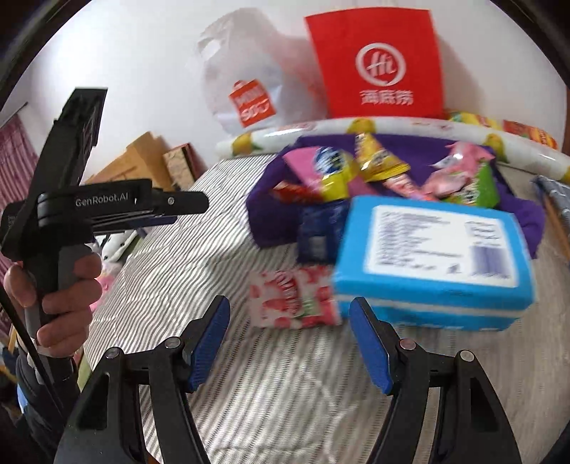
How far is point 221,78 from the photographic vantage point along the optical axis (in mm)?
343

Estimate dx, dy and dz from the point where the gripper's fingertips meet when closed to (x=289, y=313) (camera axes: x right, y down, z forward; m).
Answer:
(-0.001, 0.019, 0.037)

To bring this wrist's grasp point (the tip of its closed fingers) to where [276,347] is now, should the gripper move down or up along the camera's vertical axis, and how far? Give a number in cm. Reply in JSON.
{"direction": "down", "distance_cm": 4.7}

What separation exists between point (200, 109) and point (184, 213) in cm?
62.4

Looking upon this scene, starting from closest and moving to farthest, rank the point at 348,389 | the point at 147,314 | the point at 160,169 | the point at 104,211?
the point at 104,211 → the point at 348,389 → the point at 147,314 → the point at 160,169

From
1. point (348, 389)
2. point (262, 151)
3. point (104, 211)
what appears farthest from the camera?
point (262, 151)

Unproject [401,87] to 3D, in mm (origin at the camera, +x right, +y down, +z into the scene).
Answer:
(193, -269, 273)

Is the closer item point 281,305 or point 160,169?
point 281,305

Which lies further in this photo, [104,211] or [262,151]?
[262,151]

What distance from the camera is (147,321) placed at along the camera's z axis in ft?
0.68

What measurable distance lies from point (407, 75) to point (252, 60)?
0.912 ft

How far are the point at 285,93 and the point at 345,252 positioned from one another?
35.8cm

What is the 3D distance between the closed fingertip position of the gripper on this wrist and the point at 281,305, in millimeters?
44

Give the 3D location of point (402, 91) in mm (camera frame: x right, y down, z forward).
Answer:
(196, -263, 278)

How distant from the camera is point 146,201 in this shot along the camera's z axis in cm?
10.4

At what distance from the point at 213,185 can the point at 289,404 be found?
38.6cm

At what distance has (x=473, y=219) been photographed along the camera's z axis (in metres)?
0.12

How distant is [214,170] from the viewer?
0.46 meters

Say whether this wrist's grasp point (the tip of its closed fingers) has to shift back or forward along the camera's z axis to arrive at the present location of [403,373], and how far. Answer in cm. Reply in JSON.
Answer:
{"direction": "back", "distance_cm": 7.0}

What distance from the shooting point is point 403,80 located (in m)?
0.26

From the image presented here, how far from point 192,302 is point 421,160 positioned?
0.36 meters

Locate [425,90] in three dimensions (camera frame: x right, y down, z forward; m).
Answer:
(0.235, -0.262, 0.256)

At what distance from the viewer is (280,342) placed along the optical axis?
0.16 meters

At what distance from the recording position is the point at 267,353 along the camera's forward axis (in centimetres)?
15.9

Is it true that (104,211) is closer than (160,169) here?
Yes

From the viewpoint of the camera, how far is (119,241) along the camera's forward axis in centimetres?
78.7

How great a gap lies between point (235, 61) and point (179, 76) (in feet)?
1.21
